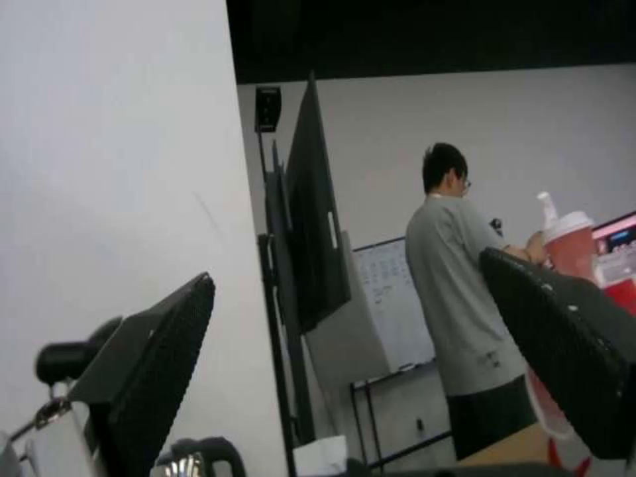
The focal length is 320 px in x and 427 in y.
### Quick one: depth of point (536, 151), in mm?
~3728 mm.

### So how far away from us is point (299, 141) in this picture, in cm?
~110.1 cm.

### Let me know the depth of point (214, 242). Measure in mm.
~872 mm.

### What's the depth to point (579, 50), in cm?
~418.9 cm.

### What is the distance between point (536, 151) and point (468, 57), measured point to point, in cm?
~114.4 cm.

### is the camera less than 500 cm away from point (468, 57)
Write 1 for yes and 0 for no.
1

